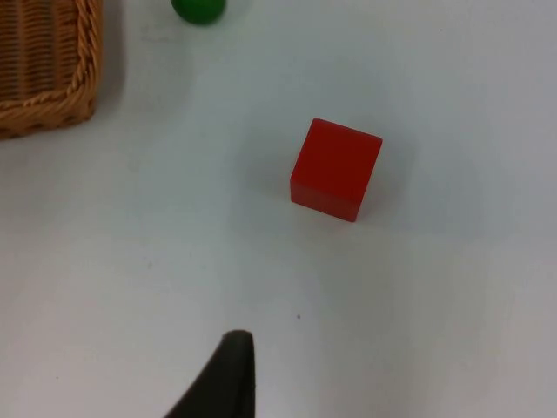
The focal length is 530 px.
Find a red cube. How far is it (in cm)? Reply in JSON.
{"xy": [335, 168], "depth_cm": 34.1}
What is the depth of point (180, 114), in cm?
41.1
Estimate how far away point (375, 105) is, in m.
0.406
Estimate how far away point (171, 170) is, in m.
0.397
